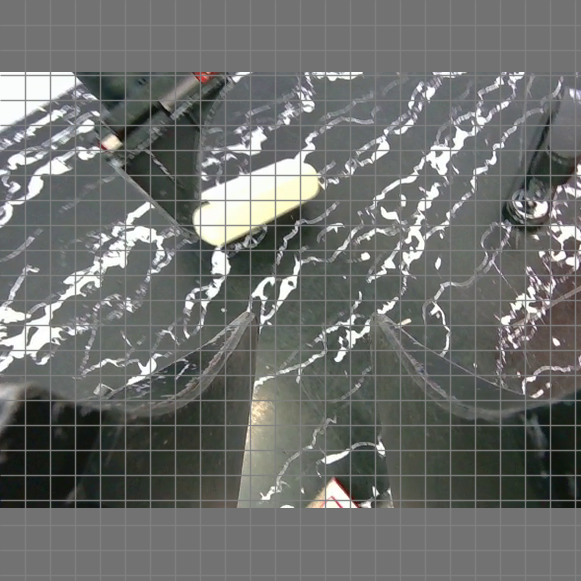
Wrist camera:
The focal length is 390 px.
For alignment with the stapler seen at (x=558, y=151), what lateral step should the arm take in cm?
17.4 centimeters right.
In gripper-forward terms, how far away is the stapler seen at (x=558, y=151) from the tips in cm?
16.3 centimeters.
